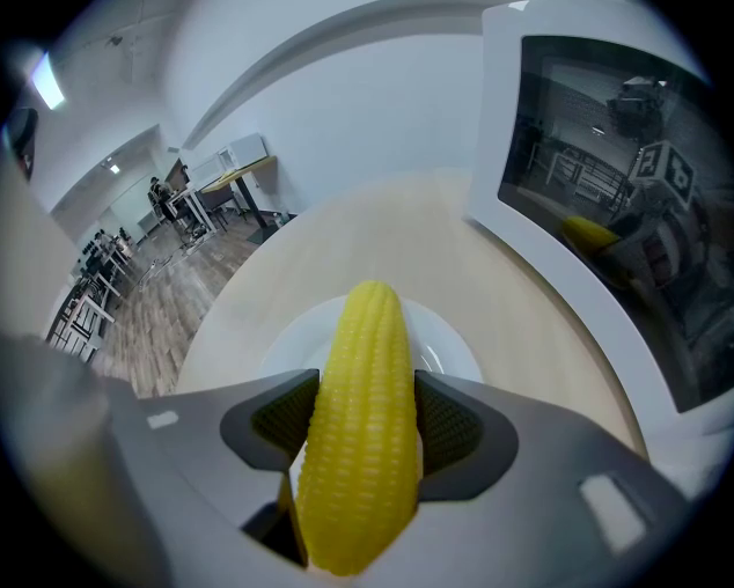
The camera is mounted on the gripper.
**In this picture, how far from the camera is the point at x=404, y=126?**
68.4 cm.

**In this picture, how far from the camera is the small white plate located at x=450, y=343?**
11.5 cm.

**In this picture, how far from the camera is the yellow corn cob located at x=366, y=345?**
9.1 cm.

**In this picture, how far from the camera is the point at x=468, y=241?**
19.1 cm.

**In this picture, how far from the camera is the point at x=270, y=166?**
132.4 cm.

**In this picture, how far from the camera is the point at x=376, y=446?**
6.1 cm.

